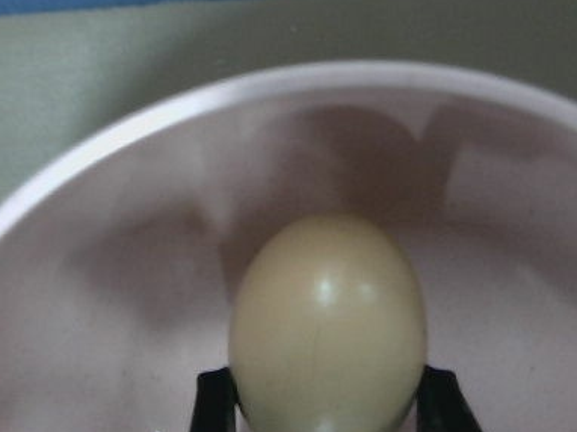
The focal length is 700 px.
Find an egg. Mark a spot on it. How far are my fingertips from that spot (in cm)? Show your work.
Where the fingertips would meet: pixel (324, 415), depth ≈ 16.0 cm
Egg: pixel (328, 327), depth ≈ 13.4 cm
Ahead = object depth - fingertip depth = 13.4 - 16.0 = -2.6 cm
Right of the fingertips ≈ -0.1 cm
Down from the fingertips ≈ -2.6 cm
Distance = √(ahead² + right² + down²) = √((-2.6)² + (-0.1)² + (-2.6)²) = 3.7 cm
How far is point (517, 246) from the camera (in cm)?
15.8
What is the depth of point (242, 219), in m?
0.16
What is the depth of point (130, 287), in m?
0.16
